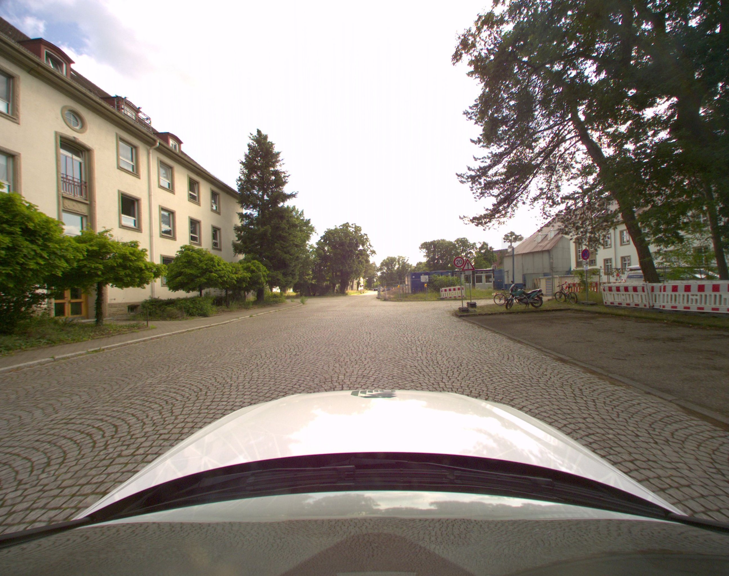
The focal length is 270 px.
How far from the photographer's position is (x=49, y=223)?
7483mm

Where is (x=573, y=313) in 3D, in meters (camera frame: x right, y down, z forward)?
(9.06, 1.18, 12.13)

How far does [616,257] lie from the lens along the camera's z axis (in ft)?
131

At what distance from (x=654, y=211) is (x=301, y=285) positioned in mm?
55654

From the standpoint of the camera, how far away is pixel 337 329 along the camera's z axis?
1002 centimetres

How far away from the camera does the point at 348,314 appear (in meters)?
15.5

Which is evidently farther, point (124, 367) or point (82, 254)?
point (82, 254)

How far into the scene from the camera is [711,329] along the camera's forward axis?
24.0 ft

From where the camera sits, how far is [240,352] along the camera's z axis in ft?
21.7

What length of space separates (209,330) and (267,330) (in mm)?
3182

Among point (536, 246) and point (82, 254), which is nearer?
point (82, 254)

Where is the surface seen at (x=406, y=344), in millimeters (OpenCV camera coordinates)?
(967, 1495, 7173)

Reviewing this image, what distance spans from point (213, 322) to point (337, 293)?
52435 mm

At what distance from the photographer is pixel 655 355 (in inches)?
215

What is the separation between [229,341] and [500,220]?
17.2m

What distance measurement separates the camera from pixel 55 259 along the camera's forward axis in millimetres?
7851

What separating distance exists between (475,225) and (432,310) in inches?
267

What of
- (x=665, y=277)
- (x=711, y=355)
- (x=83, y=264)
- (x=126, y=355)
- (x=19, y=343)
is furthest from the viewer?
(x=665, y=277)

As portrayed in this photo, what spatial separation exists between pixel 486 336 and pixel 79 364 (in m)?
10.6

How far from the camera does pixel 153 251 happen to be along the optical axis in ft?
61.4

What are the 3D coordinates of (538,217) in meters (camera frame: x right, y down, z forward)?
(12.53, -5.06, 20.23)

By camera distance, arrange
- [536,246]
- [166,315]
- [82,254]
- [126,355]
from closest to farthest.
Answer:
[126,355] → [82,254] → [166,315] → [536,246]
